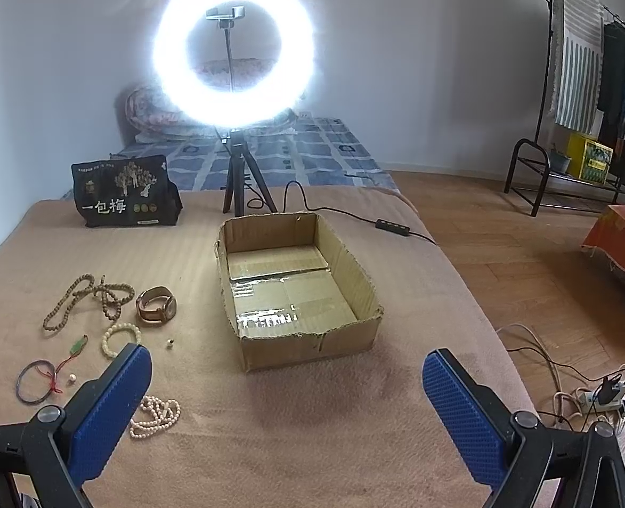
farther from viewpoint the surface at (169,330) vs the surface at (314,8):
The surface at (314,8)
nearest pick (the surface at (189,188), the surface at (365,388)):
The surface at (365,388)
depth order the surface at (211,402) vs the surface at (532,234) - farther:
The surface at (532,234)
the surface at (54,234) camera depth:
0.572 meters
